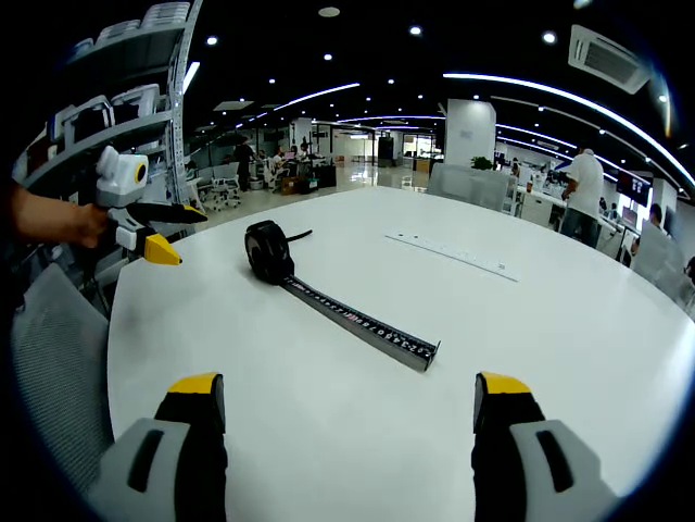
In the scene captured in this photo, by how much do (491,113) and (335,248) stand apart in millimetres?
5774

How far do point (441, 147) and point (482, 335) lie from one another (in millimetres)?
5962

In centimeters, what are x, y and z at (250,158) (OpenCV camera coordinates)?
(-249.3, -273.9, 479.4)

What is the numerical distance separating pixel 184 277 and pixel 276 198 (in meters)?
4.433

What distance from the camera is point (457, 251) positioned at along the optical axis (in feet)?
1.465

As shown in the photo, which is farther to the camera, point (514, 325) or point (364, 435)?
point (514, 325)

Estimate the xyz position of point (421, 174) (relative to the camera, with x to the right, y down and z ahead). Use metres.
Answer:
(1.706, -2.308, 5.072)

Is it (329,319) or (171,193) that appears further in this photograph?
(171,193)

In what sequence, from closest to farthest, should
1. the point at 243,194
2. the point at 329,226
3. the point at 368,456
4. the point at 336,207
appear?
the point at 368,456 → the point at 329,226 → the point at 336,207 → the point at 243,194

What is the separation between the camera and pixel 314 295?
0.986 feet

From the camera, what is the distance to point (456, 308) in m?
0.288

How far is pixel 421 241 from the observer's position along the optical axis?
0.487 metres

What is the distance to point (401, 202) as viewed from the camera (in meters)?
0.814

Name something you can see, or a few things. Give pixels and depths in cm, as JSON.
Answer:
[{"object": "case", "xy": [267, 251], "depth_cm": 31.5}]

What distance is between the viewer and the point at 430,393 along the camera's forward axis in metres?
0.181

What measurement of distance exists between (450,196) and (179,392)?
4.261ft

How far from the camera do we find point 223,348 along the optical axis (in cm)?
22.0

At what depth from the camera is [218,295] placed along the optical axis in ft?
1.010
